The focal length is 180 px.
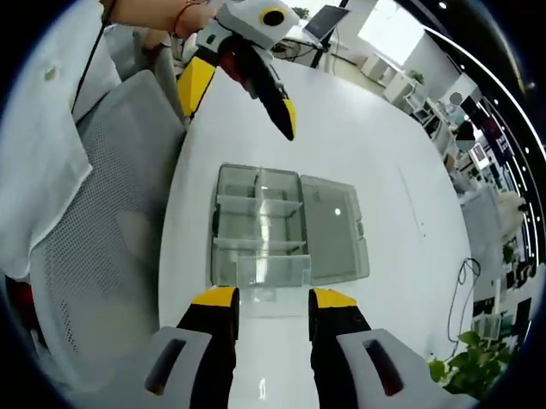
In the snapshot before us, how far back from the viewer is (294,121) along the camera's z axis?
19.7 centimetres

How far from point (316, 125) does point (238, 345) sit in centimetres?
46.8

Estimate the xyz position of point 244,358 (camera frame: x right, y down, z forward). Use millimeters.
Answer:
(-40, 207, 178)

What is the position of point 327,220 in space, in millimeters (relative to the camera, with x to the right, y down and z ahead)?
(84, 25, 272)

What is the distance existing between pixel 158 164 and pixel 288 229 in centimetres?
23.1

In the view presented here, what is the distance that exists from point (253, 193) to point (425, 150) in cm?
86.8

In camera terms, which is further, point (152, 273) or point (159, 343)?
point (152, 273)

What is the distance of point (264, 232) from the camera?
26.2cm

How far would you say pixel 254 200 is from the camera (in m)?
0.227

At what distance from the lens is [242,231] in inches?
10.03

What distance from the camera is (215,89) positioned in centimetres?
38.3

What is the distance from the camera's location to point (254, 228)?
0.261 meters

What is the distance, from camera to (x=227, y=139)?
0.320 meters

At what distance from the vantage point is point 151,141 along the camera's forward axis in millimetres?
226

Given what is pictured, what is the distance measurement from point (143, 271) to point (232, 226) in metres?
0.148

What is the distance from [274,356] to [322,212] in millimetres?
230

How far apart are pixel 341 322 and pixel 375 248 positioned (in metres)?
0.293

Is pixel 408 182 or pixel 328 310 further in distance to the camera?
pixel 408 182

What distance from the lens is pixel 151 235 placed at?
0.725ft

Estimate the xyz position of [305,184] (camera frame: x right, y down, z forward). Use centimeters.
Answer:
(5.0, -3.1, 28.1)

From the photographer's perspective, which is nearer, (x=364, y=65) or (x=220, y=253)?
(x=220, y=253)

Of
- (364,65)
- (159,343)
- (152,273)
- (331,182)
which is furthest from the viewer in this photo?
(364,65)

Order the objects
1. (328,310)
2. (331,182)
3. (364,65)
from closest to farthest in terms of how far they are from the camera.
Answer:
(328,310)
(331,182)
(364,65)
